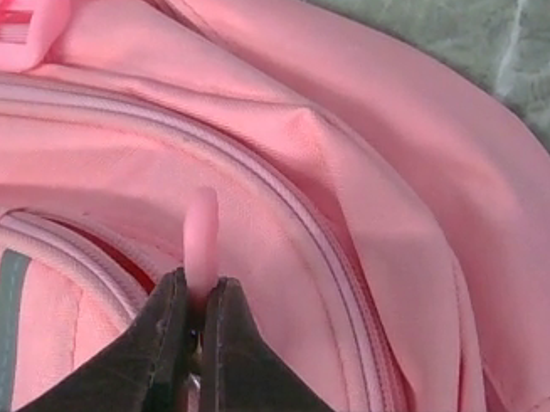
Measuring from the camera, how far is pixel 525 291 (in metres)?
0.182

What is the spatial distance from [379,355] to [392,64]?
0.259ft

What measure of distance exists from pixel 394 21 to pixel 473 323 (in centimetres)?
9.4

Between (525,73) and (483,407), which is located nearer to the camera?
(483,407)

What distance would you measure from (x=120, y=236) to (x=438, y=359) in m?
0.083

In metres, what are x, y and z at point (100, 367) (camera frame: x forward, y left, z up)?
(0.094, 0.023, -0.021)

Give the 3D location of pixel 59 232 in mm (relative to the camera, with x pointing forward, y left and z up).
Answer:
(176, 53, -7)

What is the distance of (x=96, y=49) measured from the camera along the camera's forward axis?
0.681 ft

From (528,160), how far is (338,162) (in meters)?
0.052

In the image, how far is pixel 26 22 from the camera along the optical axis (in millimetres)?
213

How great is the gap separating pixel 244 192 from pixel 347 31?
0.059m

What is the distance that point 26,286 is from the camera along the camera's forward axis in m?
0.174

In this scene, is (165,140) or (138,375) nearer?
(138,375)

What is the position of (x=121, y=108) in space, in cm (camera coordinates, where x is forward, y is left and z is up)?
(19.2, 4.1, 2.6)

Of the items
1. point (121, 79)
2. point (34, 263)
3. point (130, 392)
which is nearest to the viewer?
point (130, 392)

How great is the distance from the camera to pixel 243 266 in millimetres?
177

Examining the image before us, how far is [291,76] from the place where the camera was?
0.664 ft

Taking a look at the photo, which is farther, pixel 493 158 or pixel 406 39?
pixel 406 39

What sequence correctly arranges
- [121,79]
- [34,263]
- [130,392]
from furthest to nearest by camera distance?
[121,79] → [34,263] → [130,392]

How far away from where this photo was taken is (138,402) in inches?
3.22

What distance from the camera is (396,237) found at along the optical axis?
0.175 m

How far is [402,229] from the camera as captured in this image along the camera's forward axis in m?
0.175

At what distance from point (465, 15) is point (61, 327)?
13.9cm
